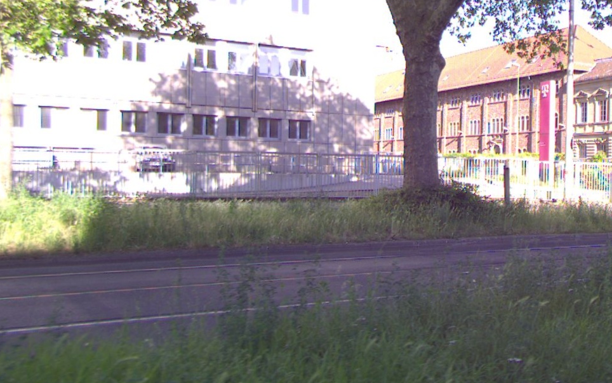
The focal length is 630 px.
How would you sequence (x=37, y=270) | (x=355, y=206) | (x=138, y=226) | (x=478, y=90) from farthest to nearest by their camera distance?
1. (x=478, y=90)
2. (x=355, y=206)
3. (x=138, y=226)
4. (x=37, y=270)

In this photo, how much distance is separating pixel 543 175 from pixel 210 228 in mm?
28268

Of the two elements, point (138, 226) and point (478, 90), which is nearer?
point (138, 226)

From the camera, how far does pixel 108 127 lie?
4407cm

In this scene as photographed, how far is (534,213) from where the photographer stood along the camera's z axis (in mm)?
14192

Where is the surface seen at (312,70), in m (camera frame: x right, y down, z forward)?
(0.55, -9.01, 48.71)

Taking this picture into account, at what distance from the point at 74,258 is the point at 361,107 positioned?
41933 millimetres

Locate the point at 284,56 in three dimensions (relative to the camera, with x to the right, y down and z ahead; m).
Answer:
(-1.50, -9.88, 48.16)

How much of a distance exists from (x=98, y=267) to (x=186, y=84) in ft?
123

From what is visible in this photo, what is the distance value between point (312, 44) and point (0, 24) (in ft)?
125

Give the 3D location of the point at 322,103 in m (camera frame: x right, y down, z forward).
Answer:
(1.40, -6.62, 49.15)

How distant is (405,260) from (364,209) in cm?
340

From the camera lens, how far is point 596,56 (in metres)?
61.7

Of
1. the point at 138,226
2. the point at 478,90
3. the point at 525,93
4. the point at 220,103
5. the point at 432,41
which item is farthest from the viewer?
the point at 478,90

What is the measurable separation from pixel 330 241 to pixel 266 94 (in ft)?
123

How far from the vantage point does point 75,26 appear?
12.6 metres

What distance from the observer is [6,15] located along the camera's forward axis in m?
12.0

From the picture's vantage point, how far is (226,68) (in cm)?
4659

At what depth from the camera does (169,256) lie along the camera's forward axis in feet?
33.4

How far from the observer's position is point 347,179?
31103 millimetres

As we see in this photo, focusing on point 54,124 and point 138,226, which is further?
point 54,124

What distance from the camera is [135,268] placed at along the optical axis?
920 cm

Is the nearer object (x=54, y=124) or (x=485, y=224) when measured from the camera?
(x=485, y=224)
